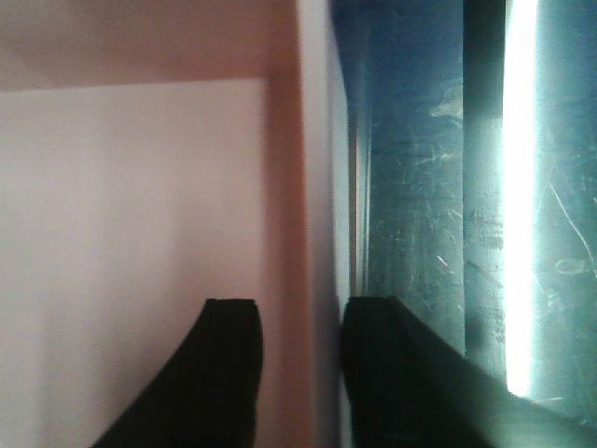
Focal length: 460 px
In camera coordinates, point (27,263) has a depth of 7.8 in.
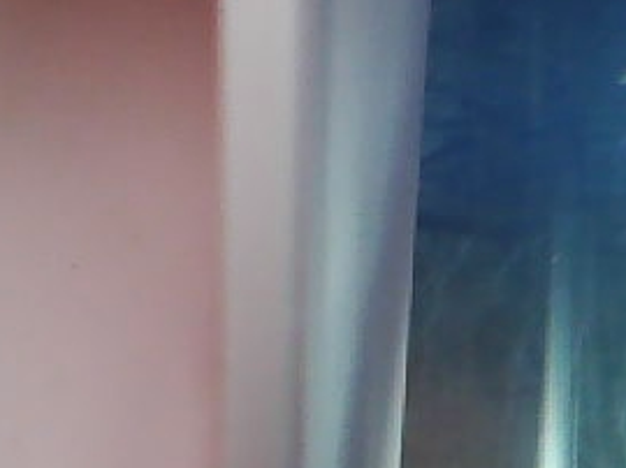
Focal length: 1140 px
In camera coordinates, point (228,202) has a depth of 2.9 in.
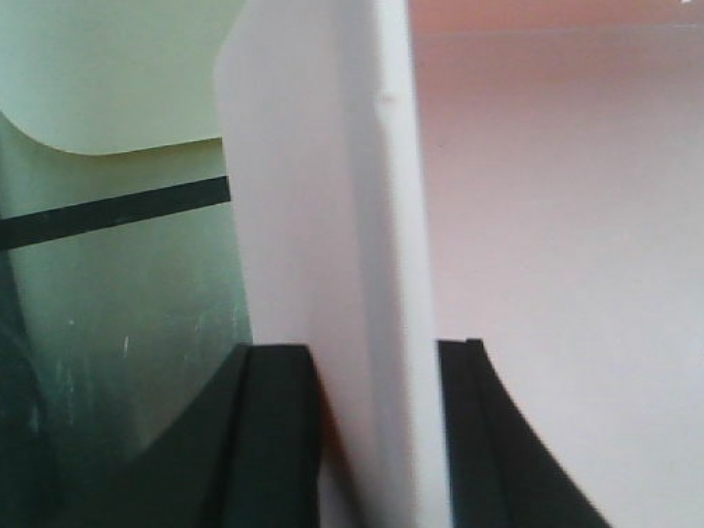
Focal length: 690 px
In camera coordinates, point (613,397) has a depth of 8.4 in.
